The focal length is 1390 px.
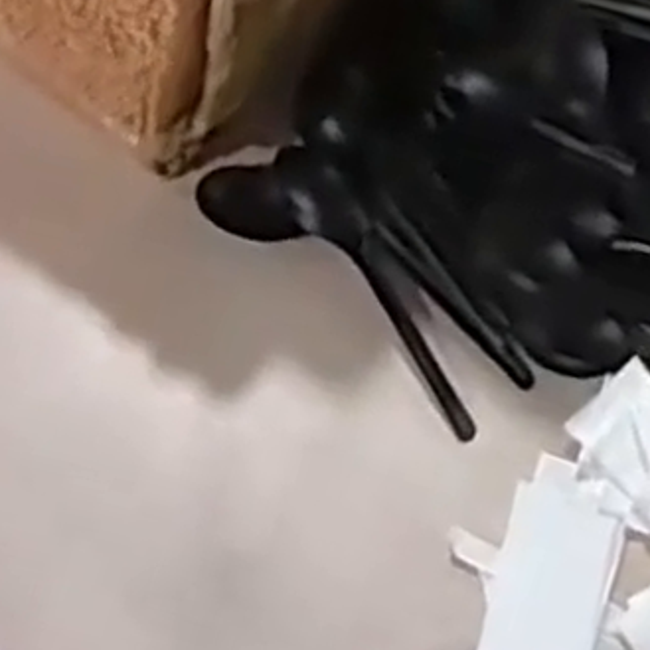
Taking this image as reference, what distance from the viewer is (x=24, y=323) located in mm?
598

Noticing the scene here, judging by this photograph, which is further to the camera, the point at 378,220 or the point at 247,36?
the point at 378,220

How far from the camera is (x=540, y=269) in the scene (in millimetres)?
575

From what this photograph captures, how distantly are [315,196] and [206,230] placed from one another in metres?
0.049

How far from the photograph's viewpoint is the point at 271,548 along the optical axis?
54.7cm

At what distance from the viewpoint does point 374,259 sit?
0.595 metres

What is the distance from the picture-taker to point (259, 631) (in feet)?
1.753

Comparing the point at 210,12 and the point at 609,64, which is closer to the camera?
the point at 210,12

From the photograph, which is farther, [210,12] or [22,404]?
[22,404]

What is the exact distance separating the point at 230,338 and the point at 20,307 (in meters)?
0.094

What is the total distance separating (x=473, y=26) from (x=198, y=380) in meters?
0.186

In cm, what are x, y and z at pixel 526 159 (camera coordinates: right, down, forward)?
(8.5, -6.9, 60.0)

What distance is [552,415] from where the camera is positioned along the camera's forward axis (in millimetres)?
573

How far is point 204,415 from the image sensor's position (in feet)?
1.888

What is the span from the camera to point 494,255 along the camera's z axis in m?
0.571

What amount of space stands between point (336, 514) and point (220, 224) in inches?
5.33

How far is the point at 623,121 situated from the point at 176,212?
19.1 cm

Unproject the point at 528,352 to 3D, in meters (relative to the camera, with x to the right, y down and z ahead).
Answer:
(0.082, 0.011, 0.570)

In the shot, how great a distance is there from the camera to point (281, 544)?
54.7cm

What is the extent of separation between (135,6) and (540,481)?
24.1 centimetres

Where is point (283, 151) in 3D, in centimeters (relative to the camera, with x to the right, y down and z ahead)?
(-1.8, -7.4, 60.6)
